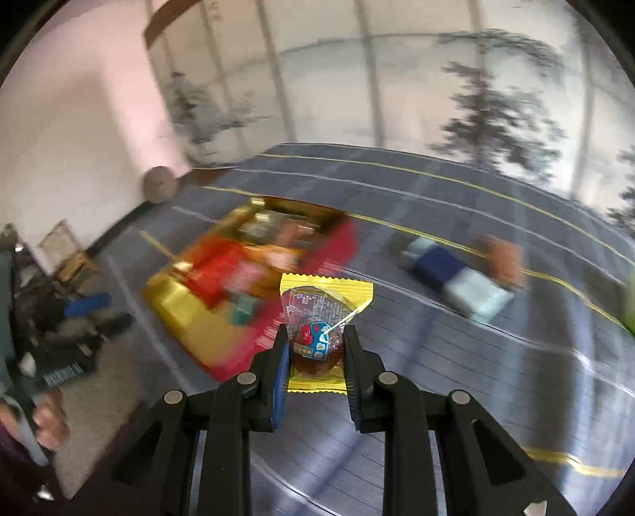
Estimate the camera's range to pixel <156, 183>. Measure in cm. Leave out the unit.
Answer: 241.7
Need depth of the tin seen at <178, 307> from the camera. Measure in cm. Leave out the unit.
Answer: 29.9
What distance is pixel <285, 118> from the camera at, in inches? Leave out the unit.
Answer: 46.8
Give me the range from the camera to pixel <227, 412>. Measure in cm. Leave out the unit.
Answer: 6.1
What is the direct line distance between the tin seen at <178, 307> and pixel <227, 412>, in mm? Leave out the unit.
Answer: 290
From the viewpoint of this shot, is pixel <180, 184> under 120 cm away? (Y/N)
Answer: N
